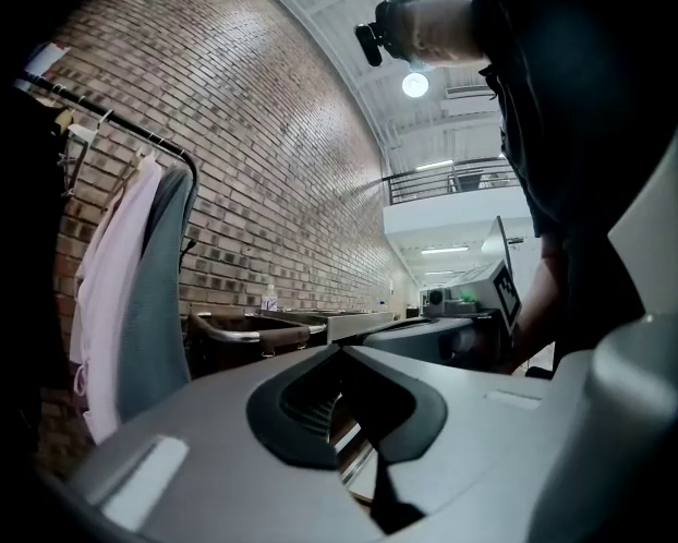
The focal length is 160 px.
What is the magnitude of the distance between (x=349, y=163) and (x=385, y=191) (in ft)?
6.059

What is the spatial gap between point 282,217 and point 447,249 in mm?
4095

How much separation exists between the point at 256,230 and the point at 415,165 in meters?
5.328

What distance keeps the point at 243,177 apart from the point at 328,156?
1101 mm

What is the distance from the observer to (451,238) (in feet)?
10.263

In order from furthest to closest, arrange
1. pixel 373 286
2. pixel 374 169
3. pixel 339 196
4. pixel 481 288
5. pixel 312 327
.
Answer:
pixel 374 169
pixel 373 286
pixel 339 196
pixel 312 327
pixel 481 288

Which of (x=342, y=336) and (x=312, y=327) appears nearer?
(x=312, y=327)

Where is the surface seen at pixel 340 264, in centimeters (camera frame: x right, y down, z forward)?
(1.5, -6.8, 155.6)

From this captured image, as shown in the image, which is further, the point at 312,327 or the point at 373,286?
the point at 373,286

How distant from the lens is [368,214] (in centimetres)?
240.3

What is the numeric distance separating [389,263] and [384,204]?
130.1cm

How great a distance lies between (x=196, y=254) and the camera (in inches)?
21.27

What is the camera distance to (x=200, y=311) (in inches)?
21.09

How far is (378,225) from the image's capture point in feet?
9.234

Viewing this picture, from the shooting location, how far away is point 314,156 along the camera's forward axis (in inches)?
49.96

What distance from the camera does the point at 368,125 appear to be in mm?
3169

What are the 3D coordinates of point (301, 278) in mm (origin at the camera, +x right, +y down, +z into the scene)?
(-252, 48, 1081)

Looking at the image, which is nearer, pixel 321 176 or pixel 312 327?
pixel 312 327

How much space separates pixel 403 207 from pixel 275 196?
278.7 centimetres

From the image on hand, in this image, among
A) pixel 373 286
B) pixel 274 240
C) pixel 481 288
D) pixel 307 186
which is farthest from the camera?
pixel 373 286

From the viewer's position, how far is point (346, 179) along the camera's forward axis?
178.6 centimetres

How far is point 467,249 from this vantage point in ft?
11.556

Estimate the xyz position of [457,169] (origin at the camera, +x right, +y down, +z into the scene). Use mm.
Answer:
(2486, -2137, 2666)
